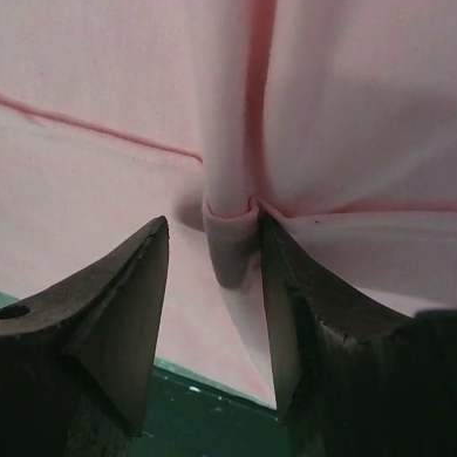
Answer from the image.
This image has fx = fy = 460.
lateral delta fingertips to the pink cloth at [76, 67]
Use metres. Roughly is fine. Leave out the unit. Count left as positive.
+0.04

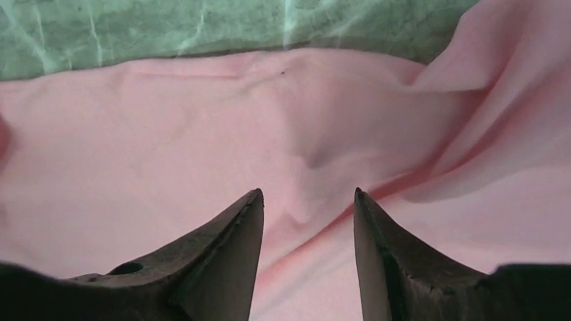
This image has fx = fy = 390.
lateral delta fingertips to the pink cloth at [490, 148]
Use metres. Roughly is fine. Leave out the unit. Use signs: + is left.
-0.07

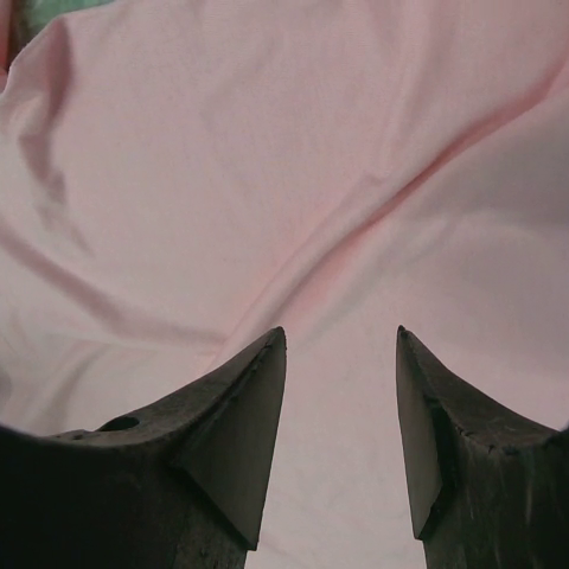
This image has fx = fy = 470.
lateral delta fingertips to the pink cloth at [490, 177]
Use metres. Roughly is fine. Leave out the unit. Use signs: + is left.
-0.06

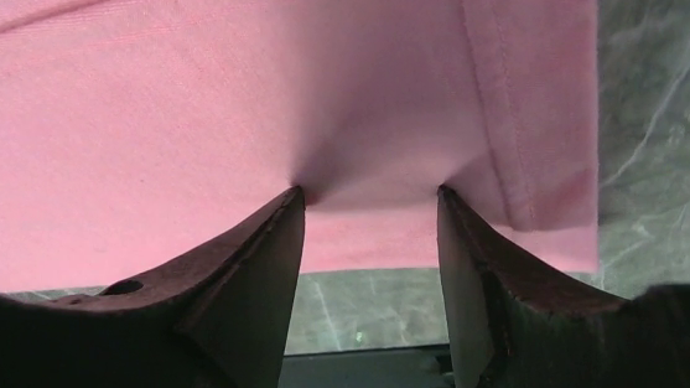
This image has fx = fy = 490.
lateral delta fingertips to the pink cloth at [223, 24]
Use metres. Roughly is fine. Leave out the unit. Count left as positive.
+0.03

